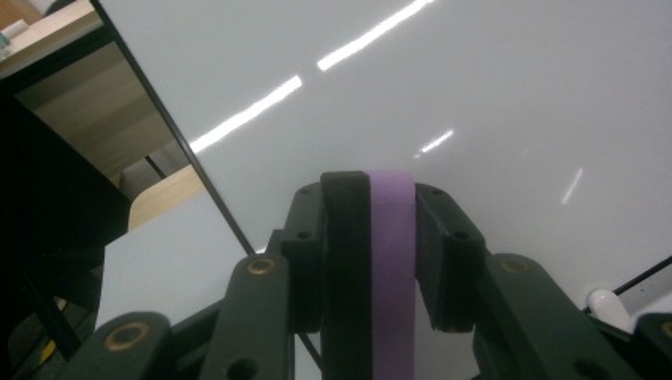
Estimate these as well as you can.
**Pixel (x=221, y=84) or the purple eraser at (x=392, y=262), which one's closer?**
the purple eraser at (x=392, y=262)

**Pixel (x=273, y=19) or pixel (x=49, y=24), which one's closer?**
pixel (x=273, y=19)

**Pixel (x=389, y=246) or pixel (x=466, y=160), which one's closer?**
pixel (x=389, y=246)

**Could you work out the distance between the purple eraser at (x=392, y=262) and pixel (x=587, y=271)?**
about 12.1 centimeters

